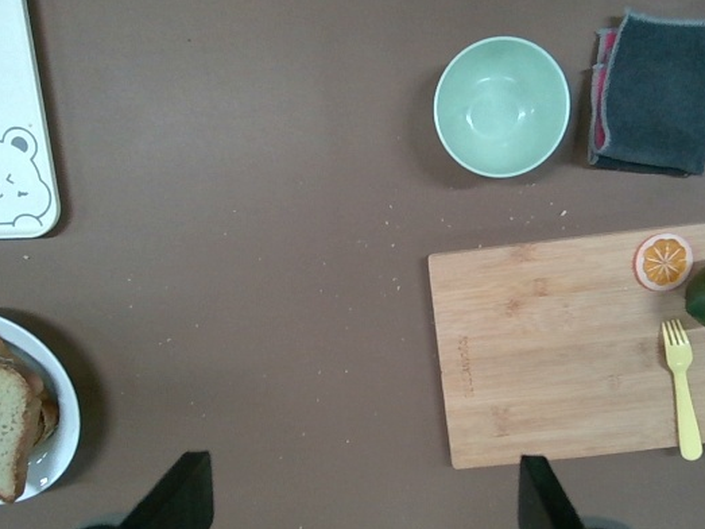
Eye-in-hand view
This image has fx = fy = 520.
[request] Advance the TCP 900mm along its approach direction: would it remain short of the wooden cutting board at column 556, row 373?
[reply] no
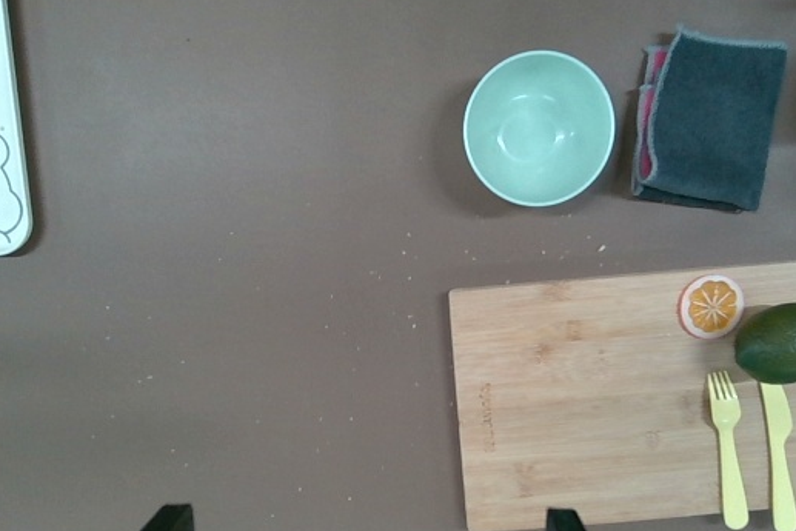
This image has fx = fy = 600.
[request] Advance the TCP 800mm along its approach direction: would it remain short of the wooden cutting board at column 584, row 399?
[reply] no
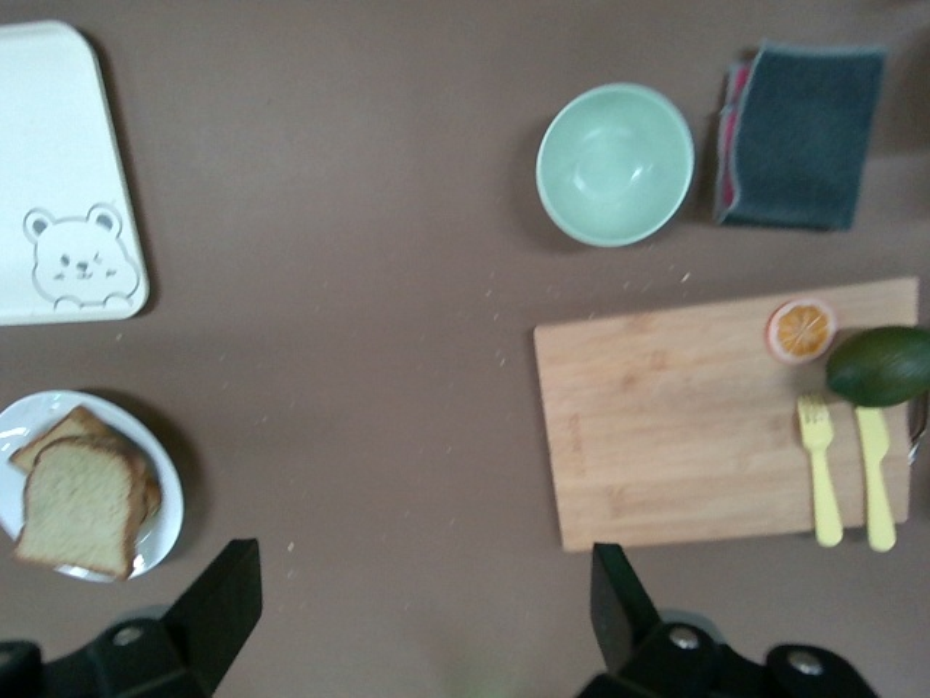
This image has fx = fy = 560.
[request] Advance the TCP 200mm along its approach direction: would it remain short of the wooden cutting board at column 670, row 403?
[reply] yes
